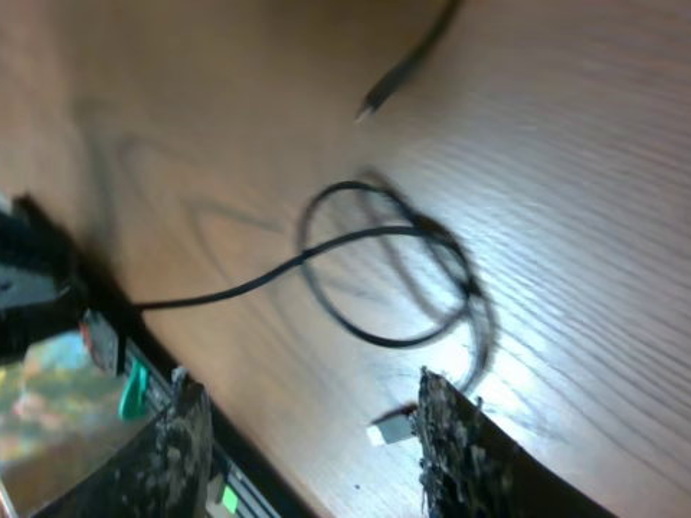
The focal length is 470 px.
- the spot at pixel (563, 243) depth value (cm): 20
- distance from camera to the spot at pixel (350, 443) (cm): 32
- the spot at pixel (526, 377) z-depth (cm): 23
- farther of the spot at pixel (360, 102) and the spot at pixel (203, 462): spot at pixel (360, 102)
